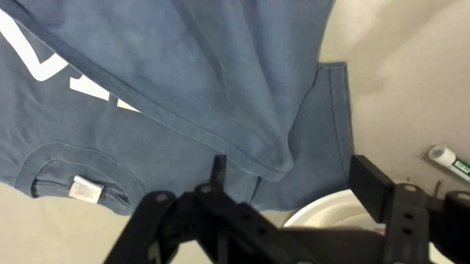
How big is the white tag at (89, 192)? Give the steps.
Actual size ≈ 3.5 cm
Edge pixels: (72, 185), (99, 196)
Size in the image = √((99 - 72)² + (196 - 185)²) = 29 px
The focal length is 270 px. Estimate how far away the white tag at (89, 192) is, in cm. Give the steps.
Distance from the camera = focal length × actual size / size in the image = 270 × 3.5 / 29 = 32.6 cm
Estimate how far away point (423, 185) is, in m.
0.322
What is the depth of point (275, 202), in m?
0.347
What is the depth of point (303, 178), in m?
0.331
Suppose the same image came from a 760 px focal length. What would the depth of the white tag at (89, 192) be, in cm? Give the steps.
Distance from the camera = focal length × actual size / size in the image = 760 × 3.5 / 29 = 91.7 cm
